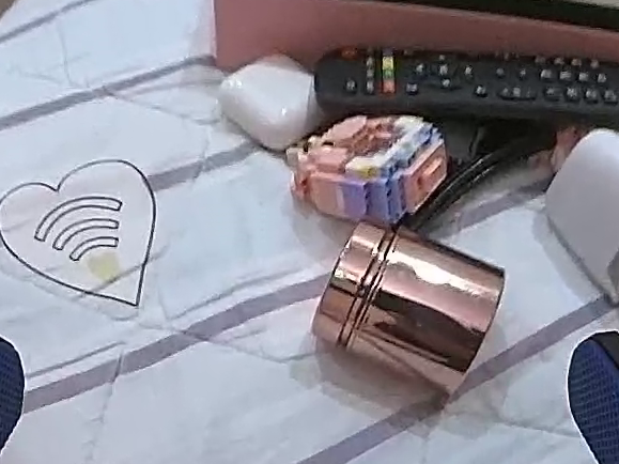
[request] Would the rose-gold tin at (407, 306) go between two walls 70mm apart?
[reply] Yes.
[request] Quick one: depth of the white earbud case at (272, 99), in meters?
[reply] About 0.275m.
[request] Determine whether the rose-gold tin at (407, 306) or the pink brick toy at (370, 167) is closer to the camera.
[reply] The rose-gold tin.
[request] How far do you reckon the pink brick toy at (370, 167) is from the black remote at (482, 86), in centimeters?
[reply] About 6.8cm.
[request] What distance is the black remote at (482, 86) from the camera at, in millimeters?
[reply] About 261mm.
